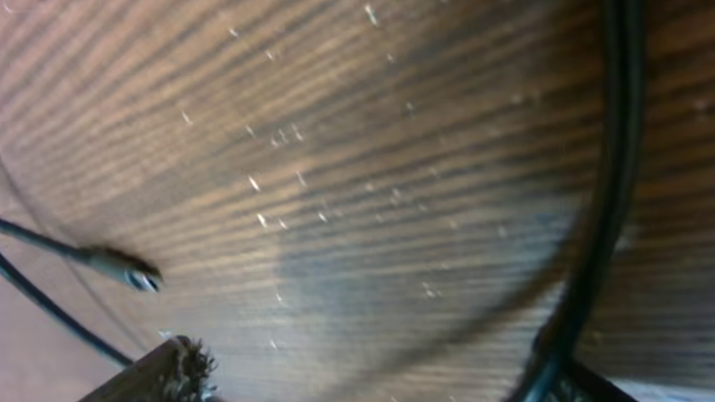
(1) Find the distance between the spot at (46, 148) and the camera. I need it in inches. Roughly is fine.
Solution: about 6 in
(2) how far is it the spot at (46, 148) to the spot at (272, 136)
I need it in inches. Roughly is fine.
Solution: about 4 in
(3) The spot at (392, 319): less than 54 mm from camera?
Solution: nope
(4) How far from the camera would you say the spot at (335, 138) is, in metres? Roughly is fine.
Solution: about 0.10 m
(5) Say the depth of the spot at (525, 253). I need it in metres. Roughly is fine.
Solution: about 0.09 m
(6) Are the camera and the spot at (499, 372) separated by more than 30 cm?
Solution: nope
